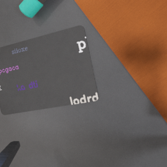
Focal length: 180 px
To point right at the card, I need to shift 4.4 cm to the left and 3.5 cm up.
In the gripper's forward direction, the gap from the tips to the card measures 3.6 cm.
